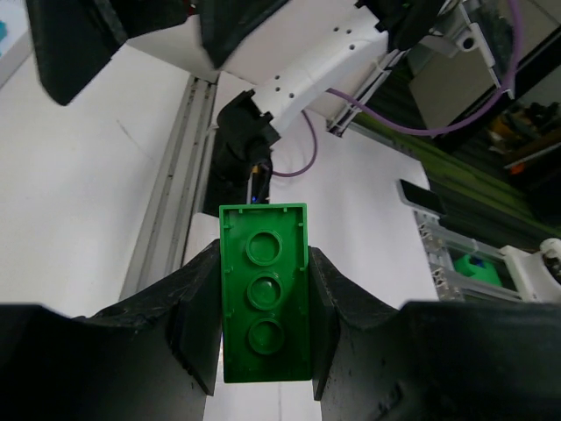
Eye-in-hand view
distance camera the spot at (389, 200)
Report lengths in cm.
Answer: Roughly 79.7 cm.
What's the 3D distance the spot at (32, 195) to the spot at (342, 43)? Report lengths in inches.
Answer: They're about 17.2 in apart.
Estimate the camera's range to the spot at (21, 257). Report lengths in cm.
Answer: The camera is 37.9 cm from the spot at (21, 257).
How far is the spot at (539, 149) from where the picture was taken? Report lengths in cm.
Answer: The depth is 368.4 cm.
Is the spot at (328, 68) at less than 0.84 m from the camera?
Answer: Yep.
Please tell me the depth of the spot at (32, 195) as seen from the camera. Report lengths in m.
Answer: Its depth is about 0.423 m.
